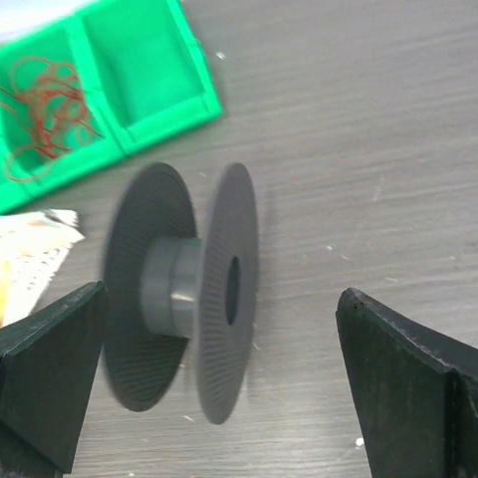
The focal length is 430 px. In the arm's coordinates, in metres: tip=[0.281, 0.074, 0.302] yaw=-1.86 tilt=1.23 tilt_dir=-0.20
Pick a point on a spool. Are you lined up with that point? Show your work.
Spool: pixel (179, 278)
Where the gripper would land if it went straight down: (294, 363)
Offset right in the image ≈ -0.068 m
Offset up in the image ≈ 0.050 m
Image right, in the arm's axes = (cos(yaw), sin(yaw)) = (cos(-1.86), sin(-1.86)) = (-0.285, -0.958)
Image up, in the arm's axes = (-sin(yaw), cos(yaw)) = (0.958, -0.285)
Move = offset right × image right + offset up × image up = -0.068 × (-0.285, -0.958) + 0.050 × (0.958, -0.285) = (0.067, 0.051) m
Target = tip + move = (0.281, 0.074) + (0.067, 0.051) = (0.348, 0.125) m
Length of the move = √(0.067² + 0.051²) = 0.084 m
Lined up (within 0.02 m)? 0.084 ≥ 0.02, so no
